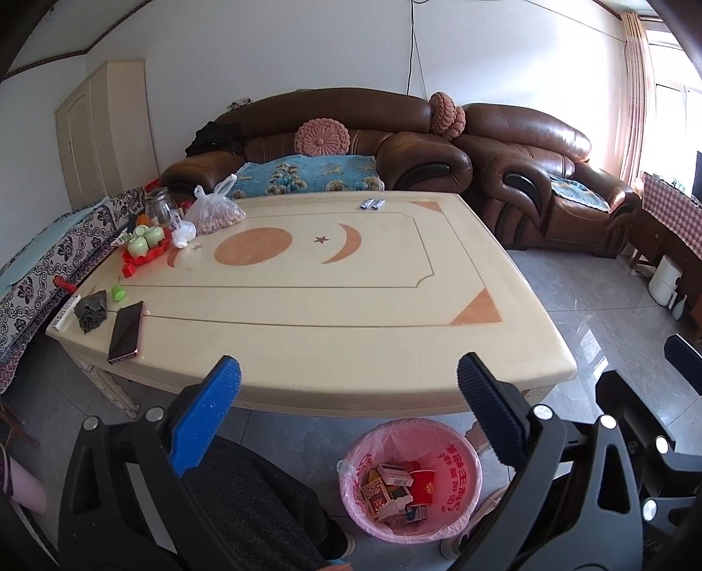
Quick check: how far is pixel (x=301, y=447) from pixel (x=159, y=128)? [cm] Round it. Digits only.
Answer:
296
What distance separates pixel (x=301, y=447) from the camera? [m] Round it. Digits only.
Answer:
0.67
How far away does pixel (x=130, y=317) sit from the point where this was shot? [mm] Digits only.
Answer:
416
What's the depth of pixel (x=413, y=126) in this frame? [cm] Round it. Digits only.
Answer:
162
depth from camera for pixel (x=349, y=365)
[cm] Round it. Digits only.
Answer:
36
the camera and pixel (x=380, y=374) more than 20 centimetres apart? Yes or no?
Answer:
yes
